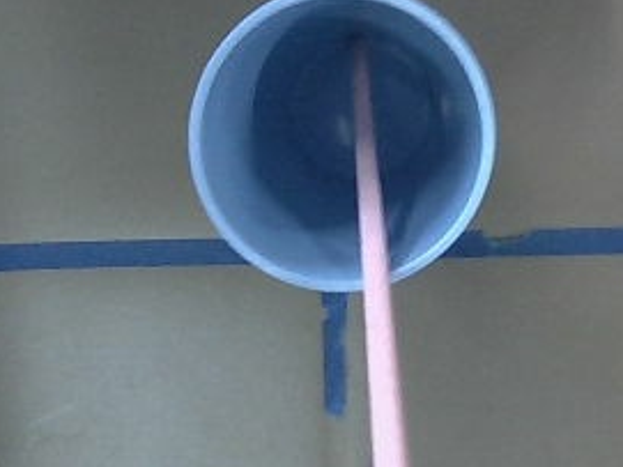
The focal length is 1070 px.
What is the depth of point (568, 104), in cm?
37.5
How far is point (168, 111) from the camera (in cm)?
38.1
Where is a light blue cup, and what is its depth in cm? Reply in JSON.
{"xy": [270, 141], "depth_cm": 35.2}
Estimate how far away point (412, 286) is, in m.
0.39
